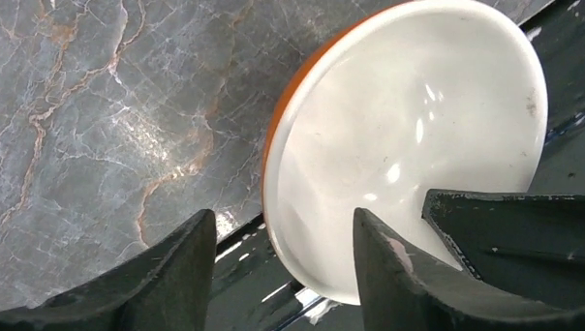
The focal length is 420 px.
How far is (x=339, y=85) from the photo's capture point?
0.590ft

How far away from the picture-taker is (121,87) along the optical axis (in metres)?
0.213

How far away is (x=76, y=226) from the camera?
0.741ft

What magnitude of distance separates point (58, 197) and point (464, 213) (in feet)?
0.667

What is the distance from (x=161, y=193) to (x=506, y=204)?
169 mm

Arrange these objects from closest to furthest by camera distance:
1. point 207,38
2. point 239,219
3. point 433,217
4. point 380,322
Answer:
point 380,322, point 433,217, point 207,38, point 239,219

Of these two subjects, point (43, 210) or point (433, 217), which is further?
point (43, 210)

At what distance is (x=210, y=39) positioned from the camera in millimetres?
214

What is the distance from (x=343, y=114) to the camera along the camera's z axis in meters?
0.185

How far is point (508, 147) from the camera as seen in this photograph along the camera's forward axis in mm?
174

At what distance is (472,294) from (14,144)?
0.739 ft

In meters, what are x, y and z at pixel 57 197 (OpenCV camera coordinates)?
(-0.126, 0.017, 0.221)

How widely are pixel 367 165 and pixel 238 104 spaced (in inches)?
3.00

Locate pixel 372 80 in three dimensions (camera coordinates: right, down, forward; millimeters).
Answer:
(34, -36, 180)

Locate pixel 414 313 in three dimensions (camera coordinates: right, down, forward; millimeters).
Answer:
(23, 28, 78)

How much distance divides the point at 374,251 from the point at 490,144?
0.316 feet

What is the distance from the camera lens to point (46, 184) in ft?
0.718

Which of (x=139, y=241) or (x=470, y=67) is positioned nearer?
(x=470, y=67)

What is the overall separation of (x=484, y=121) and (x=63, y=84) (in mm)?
201

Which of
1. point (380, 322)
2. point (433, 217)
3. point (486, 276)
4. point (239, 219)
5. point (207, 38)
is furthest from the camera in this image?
point (239, 219)

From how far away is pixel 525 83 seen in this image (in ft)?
0.510

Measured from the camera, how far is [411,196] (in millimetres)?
199

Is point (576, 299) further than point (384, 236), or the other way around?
point (576, 299)
